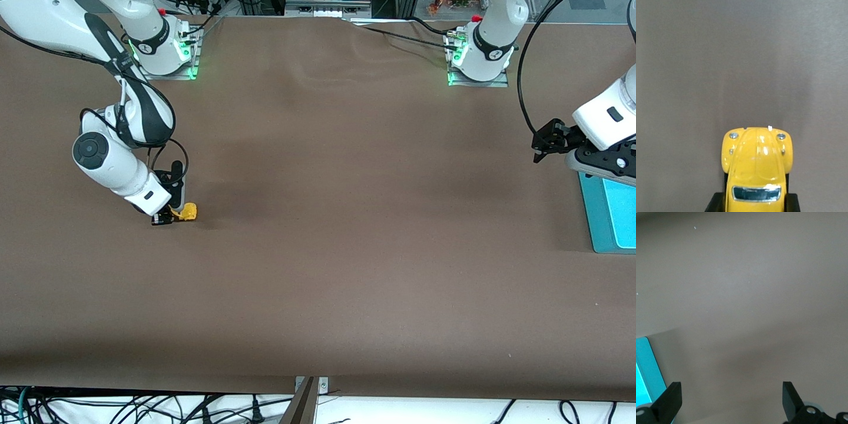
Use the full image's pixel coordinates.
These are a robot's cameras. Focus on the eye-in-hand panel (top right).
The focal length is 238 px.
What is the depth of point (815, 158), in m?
0.197
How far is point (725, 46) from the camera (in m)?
0.192
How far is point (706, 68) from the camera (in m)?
0.193
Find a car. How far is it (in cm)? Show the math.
Location: (755, 192)
Edge pixels: (725, 196), (785, 196)
Span in pixels = 785 - 725 = 60 px
Actual span ≈ 3.5 cm
Distance from the camera = focal length × actual span / span in pixels = 238 × 3.5 / 60 = 13.9 cm
